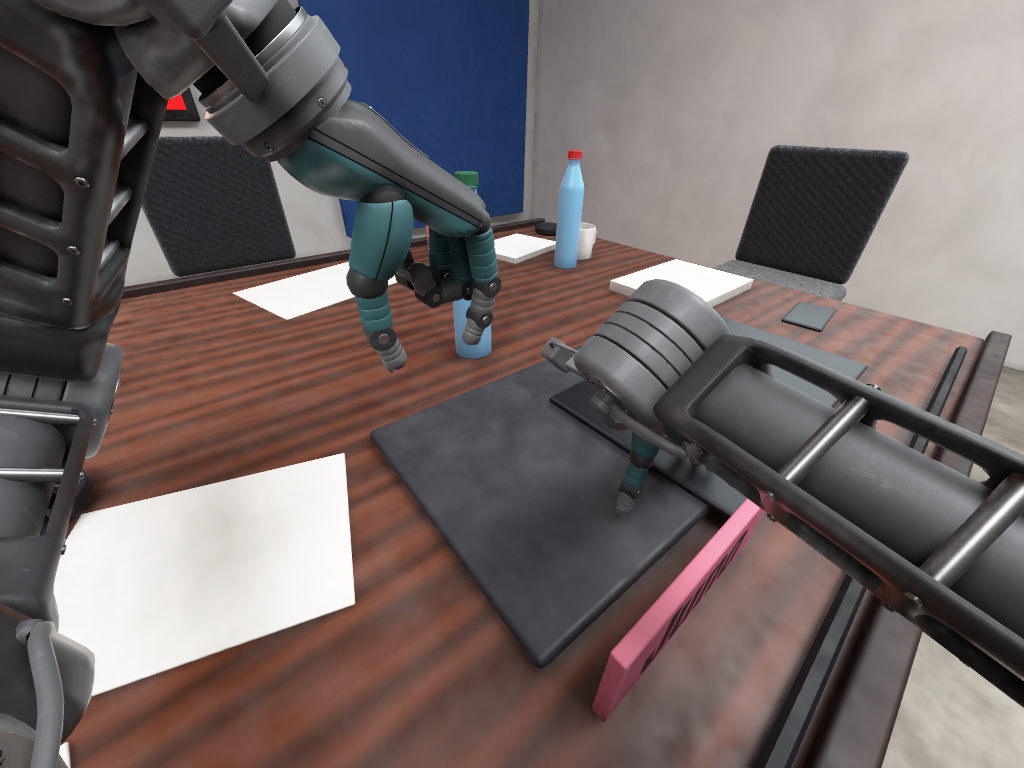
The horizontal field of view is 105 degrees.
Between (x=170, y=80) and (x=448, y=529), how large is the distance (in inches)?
14.23

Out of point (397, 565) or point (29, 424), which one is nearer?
point (29, 424)

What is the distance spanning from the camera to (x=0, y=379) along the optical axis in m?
0.271

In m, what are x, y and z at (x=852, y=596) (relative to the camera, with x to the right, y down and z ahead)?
(0.292, 0.182, 0.340)

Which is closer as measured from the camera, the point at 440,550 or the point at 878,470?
the point at 878,470

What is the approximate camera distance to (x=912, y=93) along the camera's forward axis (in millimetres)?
2095

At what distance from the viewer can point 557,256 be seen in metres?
1.116

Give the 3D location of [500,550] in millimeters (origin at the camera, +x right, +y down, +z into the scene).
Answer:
(-11, 157, 375)

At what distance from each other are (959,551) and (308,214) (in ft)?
12.236

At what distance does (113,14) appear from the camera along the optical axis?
0.424ft

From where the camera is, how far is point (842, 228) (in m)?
1.617

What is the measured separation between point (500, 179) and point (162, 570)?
165.07 inches

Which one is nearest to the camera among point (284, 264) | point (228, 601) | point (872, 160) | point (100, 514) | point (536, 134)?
point (228, 601)

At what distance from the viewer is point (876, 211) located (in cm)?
152.6

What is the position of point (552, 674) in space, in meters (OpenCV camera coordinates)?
(0.031, 0.223, 0.305)

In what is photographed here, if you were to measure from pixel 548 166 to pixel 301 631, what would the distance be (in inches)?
178.69

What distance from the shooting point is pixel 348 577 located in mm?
363

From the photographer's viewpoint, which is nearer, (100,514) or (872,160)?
(100,514)

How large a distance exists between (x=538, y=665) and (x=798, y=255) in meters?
2.080

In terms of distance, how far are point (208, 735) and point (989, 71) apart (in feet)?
11.277

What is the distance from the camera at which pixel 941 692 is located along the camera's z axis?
3.029ft

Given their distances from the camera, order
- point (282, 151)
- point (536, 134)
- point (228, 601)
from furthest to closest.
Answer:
point (536, 134) → point (228, 601) → point (282, 151)

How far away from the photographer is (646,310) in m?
0.228
